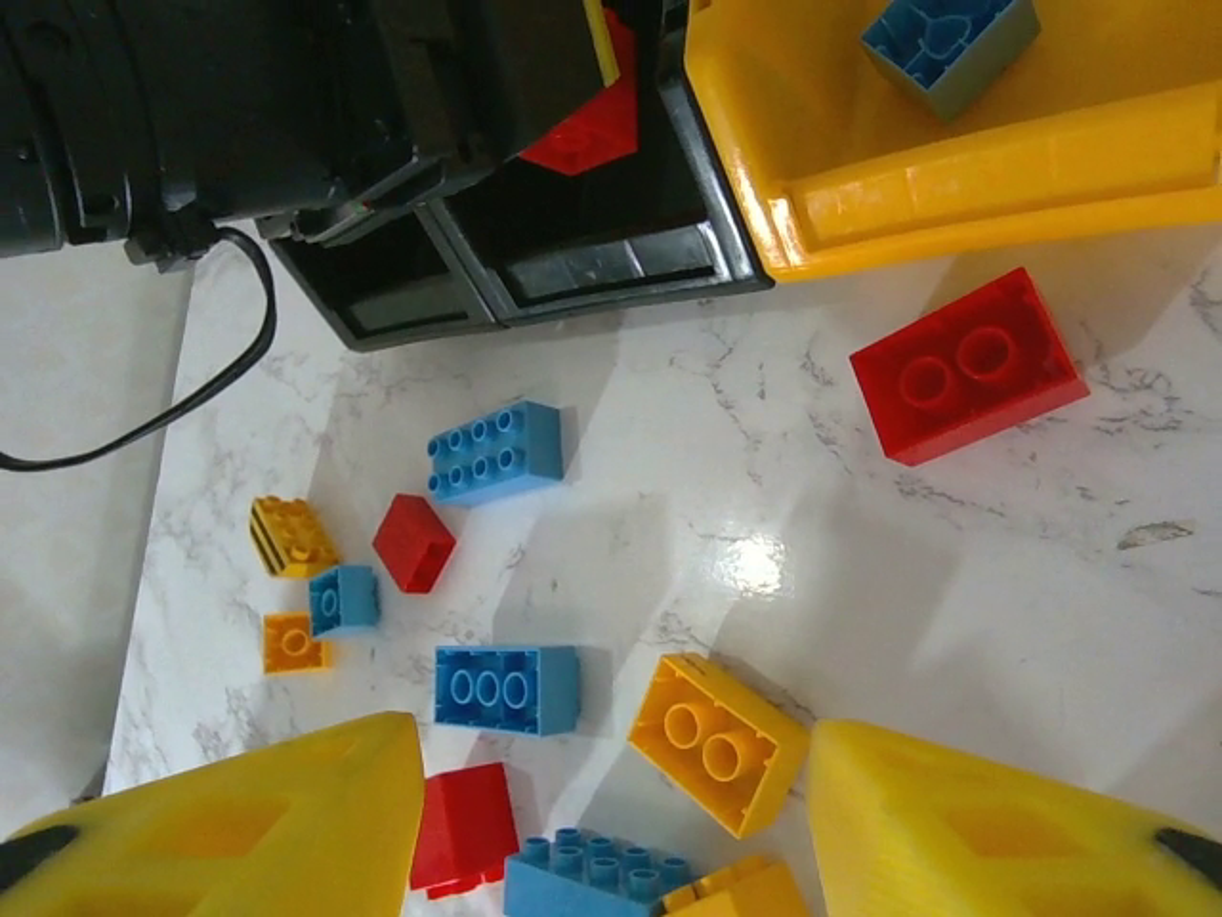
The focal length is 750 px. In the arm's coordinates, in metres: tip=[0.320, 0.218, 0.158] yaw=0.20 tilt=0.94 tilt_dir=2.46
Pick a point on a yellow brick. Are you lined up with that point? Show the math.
Yellow brick: at (707, 730)
Going straight down, the gripper lands at: (974, 699)
Offset right in the picture ≈ -0.072 m
Offset up in the picture ≈ -0.011 m
Picture right, in the arm's axes = (cos(yaw), sin(yaw)) = (cos(0.20), sin(0.20)) = (0.980, 0.199)
Picture up, in the arm's axes = (-sin(yaw), cos(yaw)) = (-0.199, 0.980)
Move = offset right × picture right + offset up × picture up = -0.072 × (0.980, 0.199) + (-0.011) × (-0.199, 0.980) = (-0.068, -0.025) m
New position = tip + move = (0.320, 0.218) + (-0.068, -0.025) = (0.252, 0.193) m
Length of the move = √((-0.068)² + (-0.025)²) = 0.072 m
Lined up (within 0.02 m)? 0.072 ≥ 0.02, so no
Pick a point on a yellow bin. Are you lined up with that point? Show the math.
Yellow bin: at (1093, 138)
Going straight down, the gripper lands at: (974, 699)
Offset right in the picture ≈ 0.051 m
Offset up in the picture ≈ 0.118 m
Picture right, in the arm's axes = (cos(yaw), sin(yaw)) = (cos(0.20), sin(0.20)) = (0.980, 0.199)
Picture up, in the arm's axes = (-sin(yaw), cos(yaw)) = (-0.199, 0.980)
Move = offset right × picture right + offset up × picture up = 0.051 × (0.980, 0.199) + 0.118 × (-0.199, 0.980) = (0.026, 0.126) m
New position = tip + move = (0.320, 0.218) + (0.026, 0.126) = (0.346, 0.344) m
Length of the move = √(0.026² + 0.126²) = 0.129 m
Lined up (within 0.02 m)? 0.129 ≥ 0.02, so no
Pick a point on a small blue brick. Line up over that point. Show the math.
Small blue brick: at (346, 591)
Going straight down, the gripper lands at: (974, 699)
Offset right in the picture ≈ -0.285 m
Offset up in the picture ≈ 0.042 m
Picture right, in the arm's axes = (cos(yaw), sin(yaw)) = (cos(0.20), sin(0.20)) = (0.980, 0.199)
Picture up, in the arm's axes = (-sin(yaw), cos(yaw)) = (-0.199, 0.980)
Move = offset right × picture right + offset up × picture up = -0.285 × (0.980, 0.199) + 0.042 × (-0.199, 0.980) = (-0.288, -0.016) m
New position = tip + move = (0.320, 0.218) + (-0.288, -0.016) = (0.032, 0.202) m
Length of the move = √((-0.288)² + (-0.016)²) = 0.288 m
Lined up before the move (within 0.02 m)? 0.288 ≥ 0.02, so no
